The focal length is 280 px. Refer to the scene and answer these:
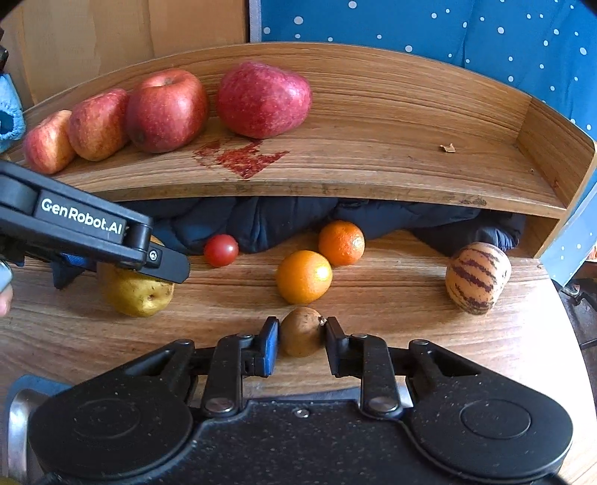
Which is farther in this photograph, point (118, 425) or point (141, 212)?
point (141, 212)

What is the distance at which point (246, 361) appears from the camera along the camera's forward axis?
10.0 centimetres

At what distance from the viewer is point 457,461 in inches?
1.37

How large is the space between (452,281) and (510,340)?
0.073 metres

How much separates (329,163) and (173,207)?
114 millimetres

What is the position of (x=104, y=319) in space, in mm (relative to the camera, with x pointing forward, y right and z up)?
(164, -146, -46)

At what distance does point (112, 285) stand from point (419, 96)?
27.8 centimetres

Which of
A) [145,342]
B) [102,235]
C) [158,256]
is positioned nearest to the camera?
[102,235]

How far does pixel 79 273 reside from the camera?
0.614 ft

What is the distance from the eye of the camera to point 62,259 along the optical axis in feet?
0.571

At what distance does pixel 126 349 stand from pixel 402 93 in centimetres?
29.3

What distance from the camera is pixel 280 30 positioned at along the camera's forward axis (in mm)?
173

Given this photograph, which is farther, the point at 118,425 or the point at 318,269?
the point at 318,269

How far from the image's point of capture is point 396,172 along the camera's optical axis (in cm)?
16.8

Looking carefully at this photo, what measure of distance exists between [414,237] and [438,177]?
0.066m

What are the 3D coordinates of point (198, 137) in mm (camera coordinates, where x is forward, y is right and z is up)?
(196, -82, 95)

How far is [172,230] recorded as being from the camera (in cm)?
19.6

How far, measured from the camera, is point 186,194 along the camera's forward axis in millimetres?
165

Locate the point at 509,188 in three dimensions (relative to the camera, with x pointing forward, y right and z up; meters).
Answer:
(0.168, 0.162, 0.054)

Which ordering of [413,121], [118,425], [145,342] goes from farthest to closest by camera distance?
1. [413,121]
2. [145,342]
3. [118,425]

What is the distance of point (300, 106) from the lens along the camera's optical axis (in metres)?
0.168

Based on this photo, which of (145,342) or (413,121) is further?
(413,121)
